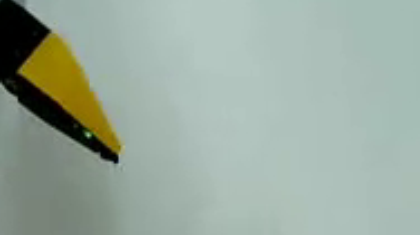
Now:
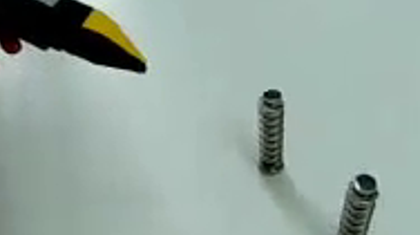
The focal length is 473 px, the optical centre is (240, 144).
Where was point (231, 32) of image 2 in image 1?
[313, 17]
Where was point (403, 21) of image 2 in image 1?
out of view
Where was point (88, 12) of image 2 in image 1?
[48, 30]
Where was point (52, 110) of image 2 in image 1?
hidden
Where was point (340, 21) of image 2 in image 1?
out of view
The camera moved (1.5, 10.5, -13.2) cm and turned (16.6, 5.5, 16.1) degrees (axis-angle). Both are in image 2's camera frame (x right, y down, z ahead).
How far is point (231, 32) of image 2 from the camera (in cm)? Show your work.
Same point in image 1: (313, 17)
Lens distortion: too large to triangulate
Depth by eye ≈ 43.5 cm
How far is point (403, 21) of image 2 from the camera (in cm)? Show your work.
Same point in image 1: out of view, so can't triangulate
Depth by eye ≈ 45.1 cm
